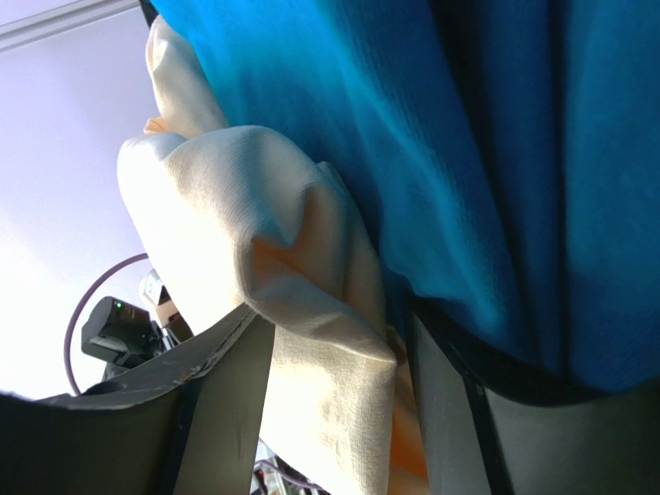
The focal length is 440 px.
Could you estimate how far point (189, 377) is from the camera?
79 millimetres

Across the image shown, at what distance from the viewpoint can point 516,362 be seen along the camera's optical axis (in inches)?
3.31

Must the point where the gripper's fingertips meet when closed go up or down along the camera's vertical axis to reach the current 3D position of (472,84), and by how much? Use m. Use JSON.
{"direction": "up", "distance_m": 0.048}

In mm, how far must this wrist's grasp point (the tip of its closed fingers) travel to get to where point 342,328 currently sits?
23

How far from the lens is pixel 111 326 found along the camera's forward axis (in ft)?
1.691

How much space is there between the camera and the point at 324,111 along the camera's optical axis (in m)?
0.128

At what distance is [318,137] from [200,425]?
0.090 m

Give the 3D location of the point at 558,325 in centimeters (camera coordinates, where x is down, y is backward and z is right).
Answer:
(1.7, -9.6, 5.0)

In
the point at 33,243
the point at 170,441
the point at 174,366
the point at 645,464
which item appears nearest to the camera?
the point at 645,464

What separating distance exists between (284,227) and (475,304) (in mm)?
55

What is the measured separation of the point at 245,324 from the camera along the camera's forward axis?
11.4 cm

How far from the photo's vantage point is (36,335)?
919 millimetres

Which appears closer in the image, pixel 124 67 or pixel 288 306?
pixel 288 306

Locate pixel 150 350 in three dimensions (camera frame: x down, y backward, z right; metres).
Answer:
(0.127, -0.553, -0.222)

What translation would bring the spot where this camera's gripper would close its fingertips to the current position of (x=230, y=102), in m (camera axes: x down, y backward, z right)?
(-0.072, -0.019, -0.040)

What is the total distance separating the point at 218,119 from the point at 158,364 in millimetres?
116

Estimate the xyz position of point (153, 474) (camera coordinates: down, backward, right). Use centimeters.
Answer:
(3.3, -6.4, -2.5)

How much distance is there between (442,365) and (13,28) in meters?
0.976

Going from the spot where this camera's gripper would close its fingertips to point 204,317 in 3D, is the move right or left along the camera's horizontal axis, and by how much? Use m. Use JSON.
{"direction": "left", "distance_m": 0.051}

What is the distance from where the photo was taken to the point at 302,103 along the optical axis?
0.135 m

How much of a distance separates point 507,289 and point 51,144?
0.945m

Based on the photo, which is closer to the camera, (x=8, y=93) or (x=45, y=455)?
(x=45, y=455)

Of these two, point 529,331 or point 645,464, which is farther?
point 529,331

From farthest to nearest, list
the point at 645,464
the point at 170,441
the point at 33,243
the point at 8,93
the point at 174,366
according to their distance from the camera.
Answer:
1. the point at 33,243
2. the point at 8,93
3. the point at 174,366
4. the point at 170,441
5. the point at 645,464

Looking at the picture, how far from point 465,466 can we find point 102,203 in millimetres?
945

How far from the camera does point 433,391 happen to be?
106mm

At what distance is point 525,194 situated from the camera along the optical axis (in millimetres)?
85
